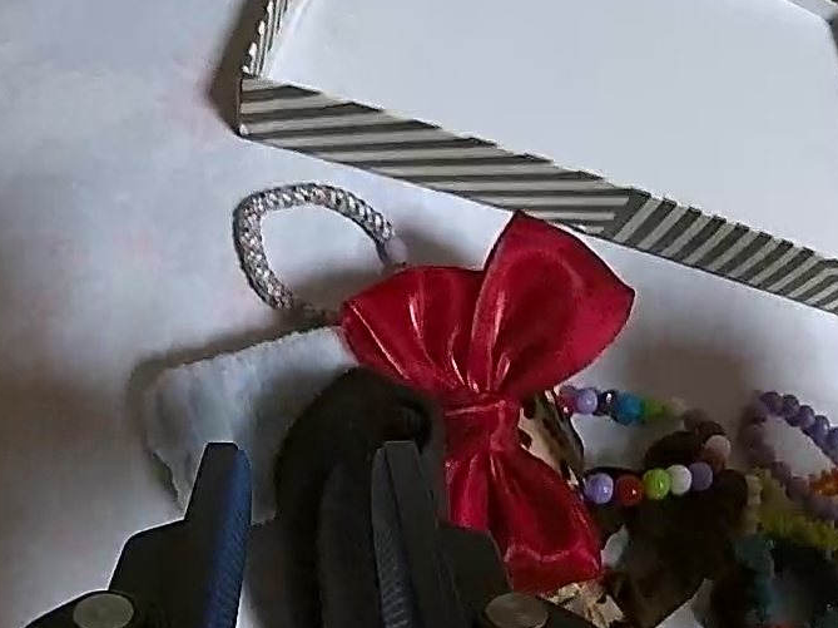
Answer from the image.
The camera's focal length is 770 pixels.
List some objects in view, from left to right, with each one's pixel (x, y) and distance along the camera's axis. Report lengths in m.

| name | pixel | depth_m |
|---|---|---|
| braided hair tie | [248, 216] | 0.275 |
| red satin bow | [543, 306] | 0.219 |
| colorful bead bracelet | [599, 488] | 0.220 |

